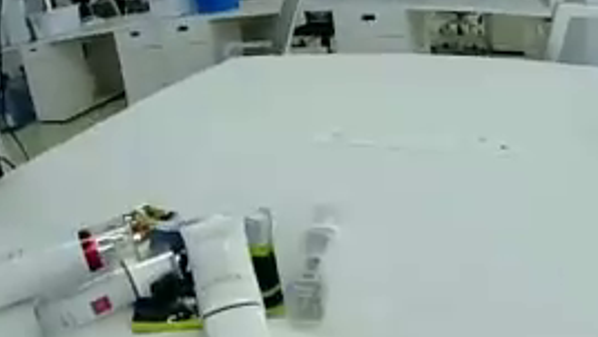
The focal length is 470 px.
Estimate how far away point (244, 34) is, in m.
2.96
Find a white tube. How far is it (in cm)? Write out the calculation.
Location: (226, 284)
Endpoints: (196, 301), (257, 287)
Size in pixels = sqrt((257 - 196)^2 + (301 - 287)^2) = 63 px
True size: about 4.3 cm
Depth = focal length * true size / size in pixels = 470 * 4.3 / 63 = 32.1 cm
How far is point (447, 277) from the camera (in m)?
0.34
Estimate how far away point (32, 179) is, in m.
0.67
